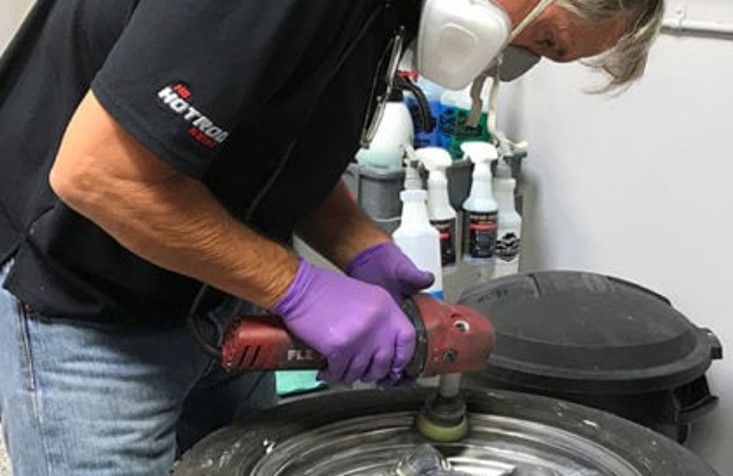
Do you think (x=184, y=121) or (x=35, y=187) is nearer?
(x=184, y=121)

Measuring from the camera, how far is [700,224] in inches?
84.7

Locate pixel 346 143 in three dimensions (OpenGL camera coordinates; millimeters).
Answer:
(-21, 98, -1253)

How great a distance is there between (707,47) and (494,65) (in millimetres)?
935

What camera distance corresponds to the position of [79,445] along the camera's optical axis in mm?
1243

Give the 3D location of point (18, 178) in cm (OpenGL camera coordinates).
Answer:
(-36, 6, -124)

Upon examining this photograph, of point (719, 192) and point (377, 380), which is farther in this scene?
point (719, 192)

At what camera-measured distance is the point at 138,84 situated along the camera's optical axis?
99 centimetres

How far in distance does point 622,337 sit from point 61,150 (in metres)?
1.05

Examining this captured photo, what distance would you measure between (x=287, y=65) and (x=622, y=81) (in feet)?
1.60

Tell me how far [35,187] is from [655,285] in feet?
4.40

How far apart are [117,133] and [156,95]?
0.06 metres

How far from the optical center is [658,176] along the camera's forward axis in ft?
7.16

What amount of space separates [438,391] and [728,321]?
1053 mm

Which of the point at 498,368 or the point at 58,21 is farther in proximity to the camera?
the point at 498,368

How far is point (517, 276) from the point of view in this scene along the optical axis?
80.4 inches

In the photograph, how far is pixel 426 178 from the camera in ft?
6.99

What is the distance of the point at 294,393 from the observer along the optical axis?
210cm

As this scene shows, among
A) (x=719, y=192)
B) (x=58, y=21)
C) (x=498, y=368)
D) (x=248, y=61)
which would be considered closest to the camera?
(x=248, y=61)

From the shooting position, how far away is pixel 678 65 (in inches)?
83.5

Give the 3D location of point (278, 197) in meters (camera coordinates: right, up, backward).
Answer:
(-0.09, 0.04, -1.25)

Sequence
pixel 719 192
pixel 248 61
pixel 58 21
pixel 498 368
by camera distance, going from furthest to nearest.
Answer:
pixel 719 192
pixel 498 368
pixel 58 21
pixel 248 61

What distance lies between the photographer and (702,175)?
2.13 meters
